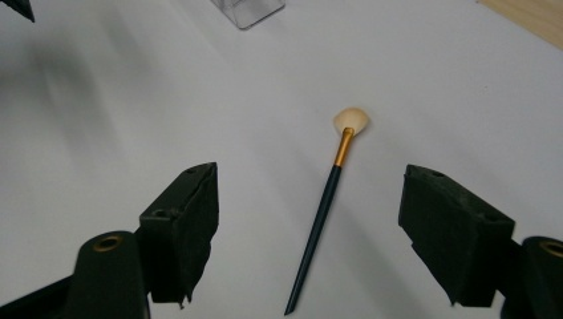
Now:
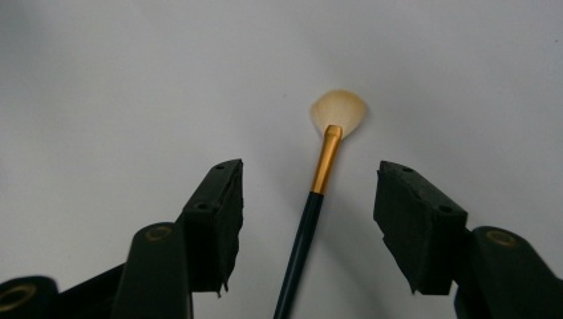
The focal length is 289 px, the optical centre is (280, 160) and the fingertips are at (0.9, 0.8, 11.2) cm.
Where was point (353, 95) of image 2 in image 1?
[361, 110]
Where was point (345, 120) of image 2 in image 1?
[356, 124]
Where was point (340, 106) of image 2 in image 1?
[353, 117]
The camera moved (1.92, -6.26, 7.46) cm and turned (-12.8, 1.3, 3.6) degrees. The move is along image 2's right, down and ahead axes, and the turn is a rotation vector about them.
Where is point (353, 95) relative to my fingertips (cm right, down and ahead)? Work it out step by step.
Same point in image 1: (361, 110)
Lens distortion: small
Corrected for the turn = (361, 110) rotated by (12.8, -1.3, -3.6) degrees = (354, 35)
Shift in y = 35 - 95 = -60 px
Pixels from centre = 35 - 160 = -125 px
Depth = (focal length × move down - pixels from centre × move ahead) / shift = (289 × (-6.26) - (-125) × 7.46) / (-60) = (-1809.14 - (-932.5)) / (-60) = -876.64 / (-60) = 14.6 cm
Right of the camera = (x - centre x) × depth / focal length = (353 - 280) × 14.6 / 289 = 3.7 cm
Down from the camera = (y - centre y) × depth / focal length = (95 - 160) × 14.6 / 289 = -3.3 cm
Offset = (right, down, depth) - fingertips = (3.7, -3.3, 14.6) - (0.9, 0.8, 11.2) = (2.8, -4.1, 3.4) cm
Between the fingers? no
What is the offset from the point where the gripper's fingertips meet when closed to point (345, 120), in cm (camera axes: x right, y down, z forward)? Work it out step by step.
Same point in image 1: (356, 124)
Lens distortion: small
Corrected for the turn = (356, 124) rotated by (12.8, -1.3, -3.6) degrees = (348, 51)
Shift in y = 51 - 120 = -69 px
Pixels from centre = 51 - 160 = -109 px
Depth = (focal length × move down - pixels from centre × move ahead) / shift = (289 × (-6.26) - (-109) × 7.46) / (-69) = (-1809.14 - (-813.14)) / (-69) = -996 / (-69) = 14.4 cm
Right of the camera = (x - centre x) × depth / focal length = (345 - 280) × 14.4 / 289 = 3.2 cm
Down from the camera = (y - centre y) × depth / focal length = (120 - 160) × 14.4 / 289 = -2.0 cm
Offset = (right, down, depth) - fingertips = (3.2, -2.0, 14.4) - (0.9, 0.8, 11.2) = (2.3, -2.8, 3.2) cm
Between the fingers? no
